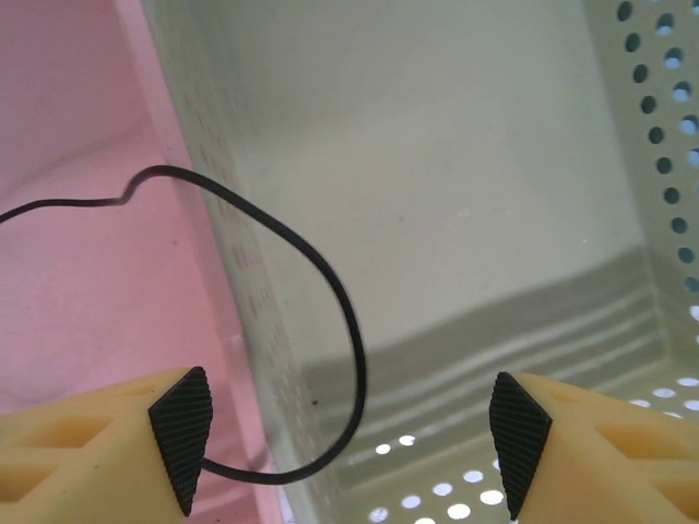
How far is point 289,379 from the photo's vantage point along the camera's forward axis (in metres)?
0.155

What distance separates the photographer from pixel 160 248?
0.175 metres

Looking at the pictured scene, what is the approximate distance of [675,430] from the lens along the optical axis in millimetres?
67

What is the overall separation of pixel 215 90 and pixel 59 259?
0.305 feet

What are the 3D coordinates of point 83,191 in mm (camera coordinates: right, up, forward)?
(-106, 28, 169)

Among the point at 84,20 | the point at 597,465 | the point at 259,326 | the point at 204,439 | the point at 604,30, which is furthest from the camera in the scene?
the point at 604,30

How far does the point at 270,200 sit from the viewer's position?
183 mm

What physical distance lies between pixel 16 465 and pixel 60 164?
143mm

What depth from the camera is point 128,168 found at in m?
0.171

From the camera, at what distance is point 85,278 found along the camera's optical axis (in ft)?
0.558

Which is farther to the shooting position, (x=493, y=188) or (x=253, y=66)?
(x=493, y=188)

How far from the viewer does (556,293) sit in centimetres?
21.1

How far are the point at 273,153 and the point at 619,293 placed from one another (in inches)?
7.35

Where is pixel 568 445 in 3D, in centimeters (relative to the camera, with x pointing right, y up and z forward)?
(3.4, -2.8, 6.4)

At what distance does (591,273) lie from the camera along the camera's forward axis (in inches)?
8.45

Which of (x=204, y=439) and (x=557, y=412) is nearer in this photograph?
(x=557, y=412)

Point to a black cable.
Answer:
[329, 274]

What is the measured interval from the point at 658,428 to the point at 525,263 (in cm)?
14.7
